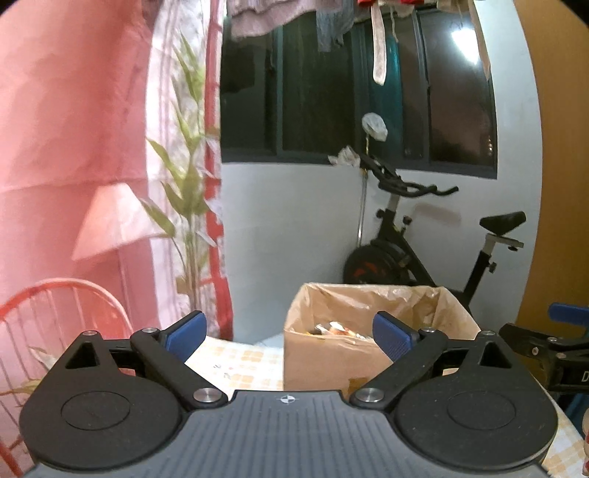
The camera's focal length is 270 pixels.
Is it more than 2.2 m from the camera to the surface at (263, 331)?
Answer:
no
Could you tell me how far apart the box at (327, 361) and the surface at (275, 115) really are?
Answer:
1.45 m
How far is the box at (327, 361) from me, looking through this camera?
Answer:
0.36 m
